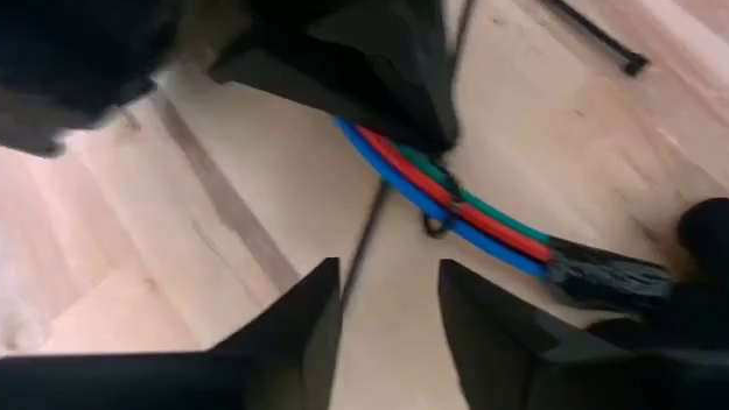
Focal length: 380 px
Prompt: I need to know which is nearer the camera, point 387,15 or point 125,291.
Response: point 387,15

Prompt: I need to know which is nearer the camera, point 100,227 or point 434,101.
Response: point 434,101

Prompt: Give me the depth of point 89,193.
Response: 16.0 cm

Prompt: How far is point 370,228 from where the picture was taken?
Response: 14.4 cm

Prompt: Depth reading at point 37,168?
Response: 16.5 cm

